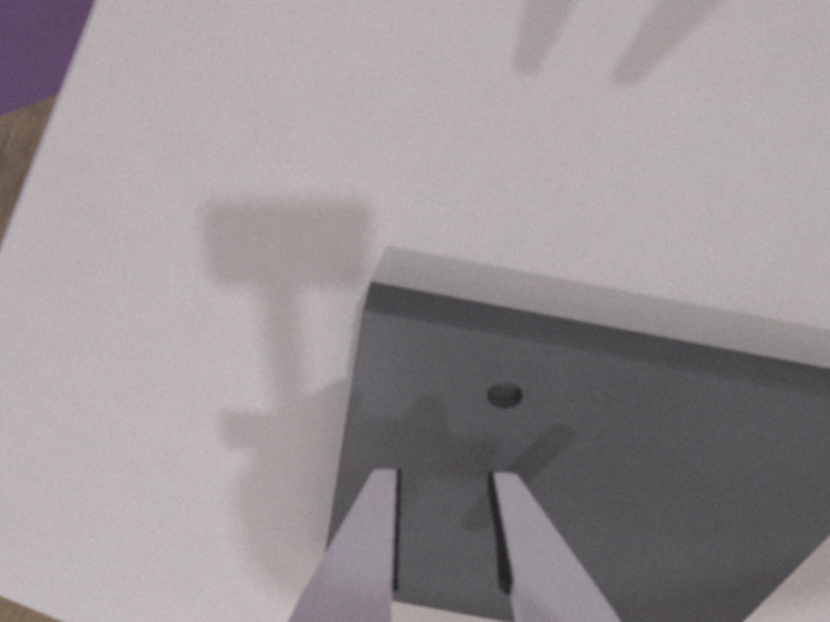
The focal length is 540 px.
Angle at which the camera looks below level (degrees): 54
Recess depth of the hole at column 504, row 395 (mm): 6
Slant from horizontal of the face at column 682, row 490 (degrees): 0
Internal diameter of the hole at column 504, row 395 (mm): 13
